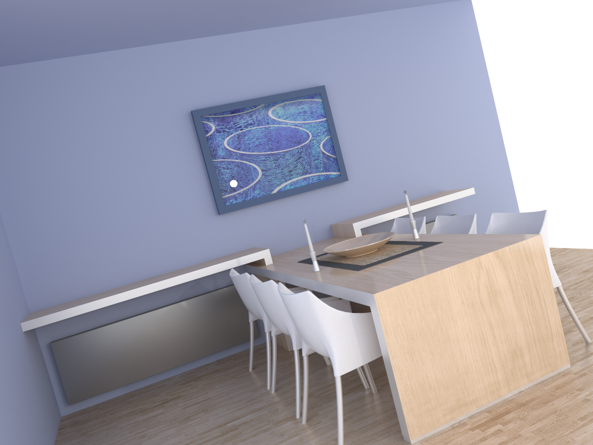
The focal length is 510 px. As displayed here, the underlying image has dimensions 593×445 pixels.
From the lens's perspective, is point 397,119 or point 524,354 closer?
point 524,354

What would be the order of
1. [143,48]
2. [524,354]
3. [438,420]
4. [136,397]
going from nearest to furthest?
[438,420] → [524,354] → [136,397] → [143,48]

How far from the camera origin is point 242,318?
4.40m

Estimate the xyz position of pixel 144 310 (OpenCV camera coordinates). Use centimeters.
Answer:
(-124, 72, 420)

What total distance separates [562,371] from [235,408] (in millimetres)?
1915

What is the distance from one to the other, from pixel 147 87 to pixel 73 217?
47.9 inches

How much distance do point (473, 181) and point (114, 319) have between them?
3.72 m

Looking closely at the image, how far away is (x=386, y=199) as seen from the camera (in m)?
4.98

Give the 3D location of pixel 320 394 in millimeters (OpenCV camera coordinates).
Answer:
(147, 1053, 3139)

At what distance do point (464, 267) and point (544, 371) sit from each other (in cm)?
72

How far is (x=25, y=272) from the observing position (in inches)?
154

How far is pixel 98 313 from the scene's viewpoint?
13.4ft

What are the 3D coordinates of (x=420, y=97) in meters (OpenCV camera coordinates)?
(1.24, -1.25, 5.14)

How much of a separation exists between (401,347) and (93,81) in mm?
3223

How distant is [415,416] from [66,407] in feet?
9.51

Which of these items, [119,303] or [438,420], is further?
[119,303]

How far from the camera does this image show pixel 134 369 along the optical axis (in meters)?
4.09

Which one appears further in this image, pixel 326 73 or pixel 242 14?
pixel 326 73

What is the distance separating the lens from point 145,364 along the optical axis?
13.5ft

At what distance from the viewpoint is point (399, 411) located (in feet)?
7.75

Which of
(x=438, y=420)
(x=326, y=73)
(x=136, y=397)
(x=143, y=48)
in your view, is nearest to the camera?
(x=438, y=420)

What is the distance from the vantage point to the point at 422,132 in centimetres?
514

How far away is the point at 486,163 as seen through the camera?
540 centimetres
